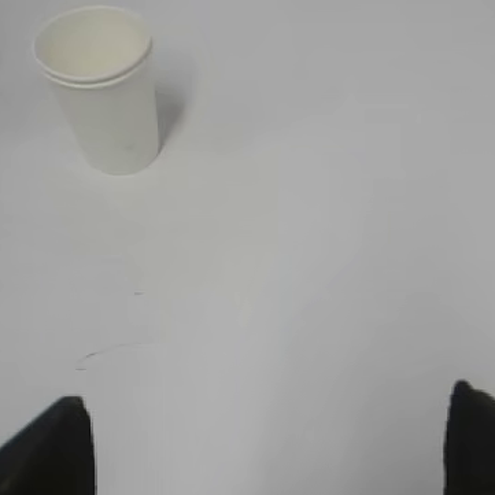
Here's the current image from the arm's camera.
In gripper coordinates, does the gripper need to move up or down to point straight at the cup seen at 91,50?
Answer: up
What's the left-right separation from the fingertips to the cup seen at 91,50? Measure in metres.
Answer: 0.109 left
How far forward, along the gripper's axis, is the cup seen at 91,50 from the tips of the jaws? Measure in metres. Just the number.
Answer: 0.372
